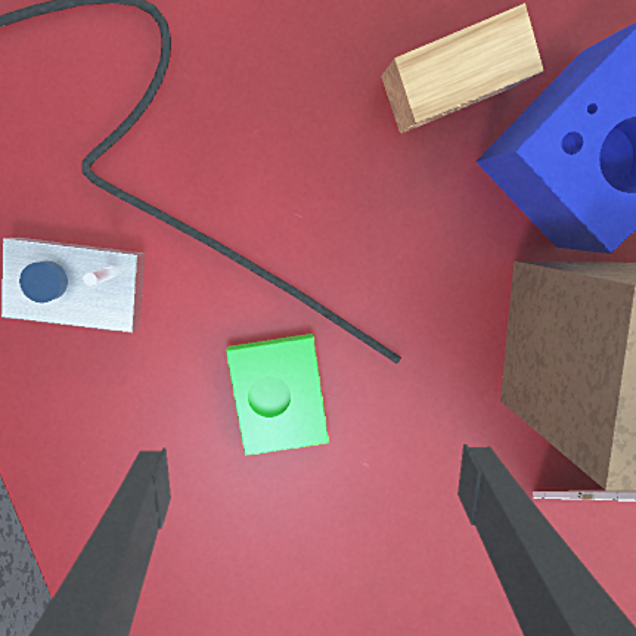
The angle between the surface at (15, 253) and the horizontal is 0°.
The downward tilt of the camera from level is 80°.
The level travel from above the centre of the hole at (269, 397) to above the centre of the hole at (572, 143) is 0.188 m.
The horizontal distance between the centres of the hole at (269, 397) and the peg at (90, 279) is 0.107 m.
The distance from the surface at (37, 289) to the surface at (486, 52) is 0.242 m.
